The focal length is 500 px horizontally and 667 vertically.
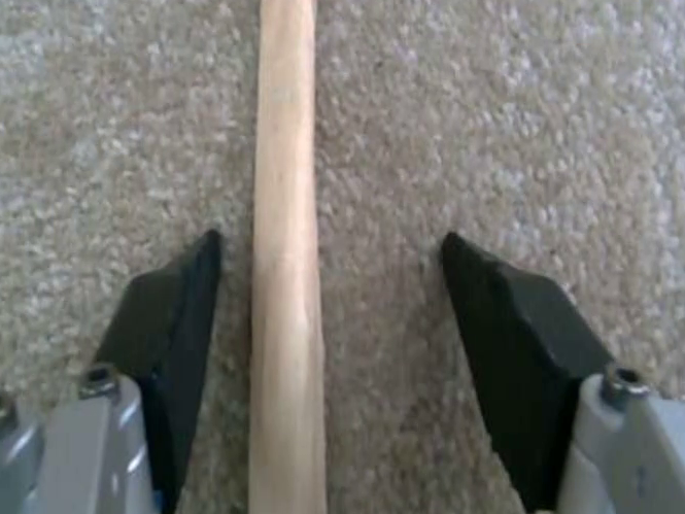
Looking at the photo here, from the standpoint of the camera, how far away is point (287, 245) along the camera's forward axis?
132 millimetres

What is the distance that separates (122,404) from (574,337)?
8.2 centimetres

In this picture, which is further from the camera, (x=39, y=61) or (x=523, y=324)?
(x=39, y=61)

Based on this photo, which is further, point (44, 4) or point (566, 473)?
point (44, 4)

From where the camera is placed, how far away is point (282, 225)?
133 mm

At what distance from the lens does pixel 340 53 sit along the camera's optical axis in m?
0.156

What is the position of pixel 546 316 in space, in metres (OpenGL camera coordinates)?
(0.040, -0.009, -0.101)

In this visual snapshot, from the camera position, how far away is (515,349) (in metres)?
0.104

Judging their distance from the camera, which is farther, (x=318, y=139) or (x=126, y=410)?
(x=318, y=139)

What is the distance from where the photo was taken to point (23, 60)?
14.7 cm

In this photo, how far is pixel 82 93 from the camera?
0.146 m

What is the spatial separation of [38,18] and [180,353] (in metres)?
0.109

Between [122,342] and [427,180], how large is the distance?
0.092 m

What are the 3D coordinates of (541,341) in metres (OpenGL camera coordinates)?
(0.037, -0.012, -0.096)

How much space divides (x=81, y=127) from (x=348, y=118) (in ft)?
0.262

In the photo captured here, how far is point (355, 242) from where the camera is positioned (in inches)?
5.67

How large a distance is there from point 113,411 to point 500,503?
0.324ft

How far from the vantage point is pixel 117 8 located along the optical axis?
0.507ft

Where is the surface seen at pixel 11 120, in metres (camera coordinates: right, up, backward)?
(-0.100, 0.031, -0.143)

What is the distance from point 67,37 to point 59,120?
0.071 ft

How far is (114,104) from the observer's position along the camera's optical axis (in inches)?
5.74
